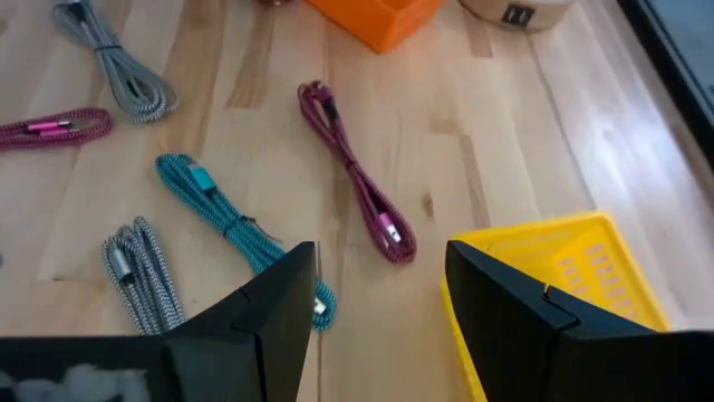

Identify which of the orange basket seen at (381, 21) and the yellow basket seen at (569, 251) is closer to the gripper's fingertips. the yellow basket
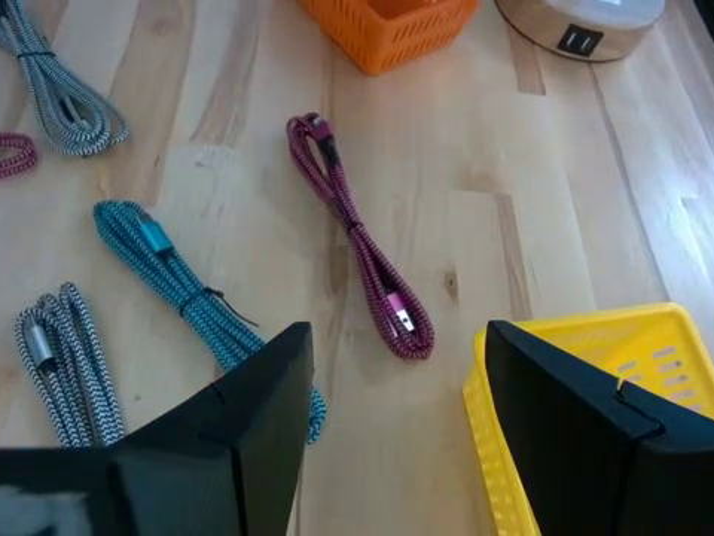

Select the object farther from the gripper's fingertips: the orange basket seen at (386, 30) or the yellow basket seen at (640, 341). the orange basket
